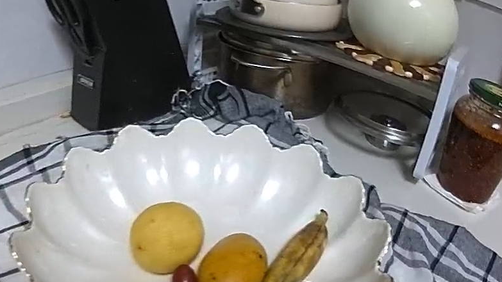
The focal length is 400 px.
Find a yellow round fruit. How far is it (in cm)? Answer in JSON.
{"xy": [167, 237], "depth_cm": 28.9}
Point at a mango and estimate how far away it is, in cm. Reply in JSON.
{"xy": [231, 271], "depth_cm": 27.8}
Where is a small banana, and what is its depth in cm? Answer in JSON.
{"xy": [296, 259], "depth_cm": 29.7}
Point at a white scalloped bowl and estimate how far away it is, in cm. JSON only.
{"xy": [124, 170], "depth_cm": 37.9}
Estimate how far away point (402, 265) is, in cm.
33.7
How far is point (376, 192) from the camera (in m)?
0.39
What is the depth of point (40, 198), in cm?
30.7
